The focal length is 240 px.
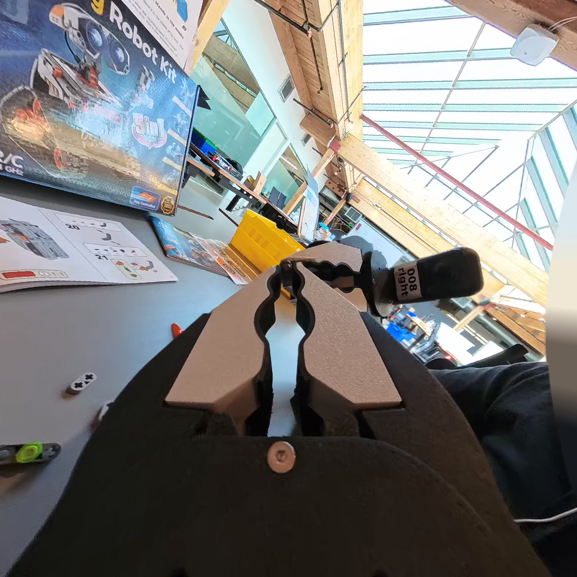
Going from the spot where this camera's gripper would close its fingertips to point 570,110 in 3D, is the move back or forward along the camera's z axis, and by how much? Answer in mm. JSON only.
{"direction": "forward", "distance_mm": 3881}

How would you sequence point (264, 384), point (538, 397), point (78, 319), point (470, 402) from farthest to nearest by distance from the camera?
point (470, 402) → point (538, 397) → point (78, 319) → point (264, 384)

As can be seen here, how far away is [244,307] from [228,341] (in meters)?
0.019

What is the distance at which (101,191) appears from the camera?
1.040ft

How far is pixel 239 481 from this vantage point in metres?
0.047

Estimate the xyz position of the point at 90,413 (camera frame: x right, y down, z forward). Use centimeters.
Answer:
(-12.0, 7.6, 14.7)

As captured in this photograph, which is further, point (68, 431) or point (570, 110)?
point (570, 110)

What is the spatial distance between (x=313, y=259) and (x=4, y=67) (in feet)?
1.037

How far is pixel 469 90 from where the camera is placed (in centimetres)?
464.1

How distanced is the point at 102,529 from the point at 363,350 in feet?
0.233

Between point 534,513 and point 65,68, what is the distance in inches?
23.38

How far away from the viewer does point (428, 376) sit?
0.071m

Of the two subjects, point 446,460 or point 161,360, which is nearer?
point 446,460

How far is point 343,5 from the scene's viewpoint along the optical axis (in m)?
3.555

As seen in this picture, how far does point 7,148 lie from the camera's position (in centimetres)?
22.7

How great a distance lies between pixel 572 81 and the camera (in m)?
3.627

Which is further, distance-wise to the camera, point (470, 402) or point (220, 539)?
point (470, 402)

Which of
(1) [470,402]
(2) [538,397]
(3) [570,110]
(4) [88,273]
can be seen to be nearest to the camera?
(4) [88,273]

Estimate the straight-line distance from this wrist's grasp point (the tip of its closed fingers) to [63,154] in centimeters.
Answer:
30.4

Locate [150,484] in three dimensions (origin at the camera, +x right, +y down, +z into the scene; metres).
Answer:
(-0.027, 0.038, 0.046)

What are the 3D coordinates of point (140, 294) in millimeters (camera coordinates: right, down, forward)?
(-159, 6, 260)

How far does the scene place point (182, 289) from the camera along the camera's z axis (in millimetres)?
321

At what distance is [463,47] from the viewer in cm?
406.4

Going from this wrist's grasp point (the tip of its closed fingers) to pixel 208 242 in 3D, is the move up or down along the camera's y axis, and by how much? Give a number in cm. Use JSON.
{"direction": "up", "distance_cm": 8.6}

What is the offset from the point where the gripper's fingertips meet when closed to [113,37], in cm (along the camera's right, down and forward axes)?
(-19.9, -27.3, 12.4)

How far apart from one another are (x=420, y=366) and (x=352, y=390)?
0.94 inches

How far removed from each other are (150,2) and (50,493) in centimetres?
59.1
